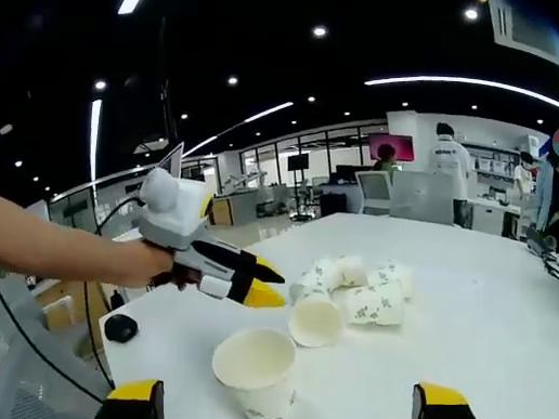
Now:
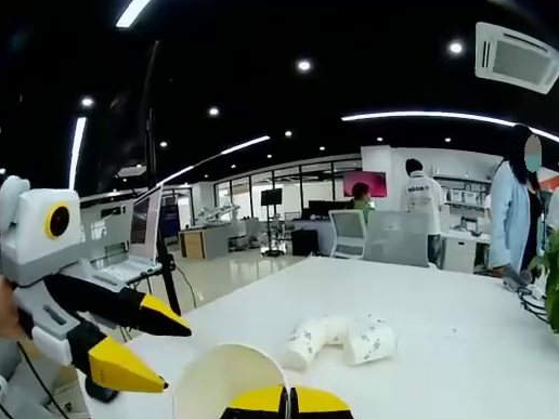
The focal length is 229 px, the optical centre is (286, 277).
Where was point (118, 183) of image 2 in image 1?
[141, 158]
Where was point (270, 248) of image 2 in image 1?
[298, 213]
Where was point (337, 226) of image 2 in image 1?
[364, 188]
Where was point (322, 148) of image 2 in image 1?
[347, 114]
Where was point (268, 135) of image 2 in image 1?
[291, 101]
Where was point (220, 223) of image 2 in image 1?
[247, 190]
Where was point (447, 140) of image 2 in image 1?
[474, 107]
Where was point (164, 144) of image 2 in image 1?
[184, 116]
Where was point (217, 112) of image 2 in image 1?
[236, 80]
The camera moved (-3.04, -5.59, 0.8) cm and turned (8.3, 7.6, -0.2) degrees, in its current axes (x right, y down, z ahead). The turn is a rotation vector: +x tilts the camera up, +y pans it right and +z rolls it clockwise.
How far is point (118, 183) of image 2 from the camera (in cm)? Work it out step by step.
In image 1: (141, 158)
Lens distortion: too large to triangulate
Depth by eye ≈ 436.7 cm
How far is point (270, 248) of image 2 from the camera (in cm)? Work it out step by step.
In image 1: (298, 213)
Lens distortion: small
Without the rotation = (298, 213) rotated by (-8.3, -7.6, 0.2) degrees = (268, 248)
Disparity in x = 268 - 270 = -2 px, too small to triangulate
Depth by eye ≈ 505.6 cm
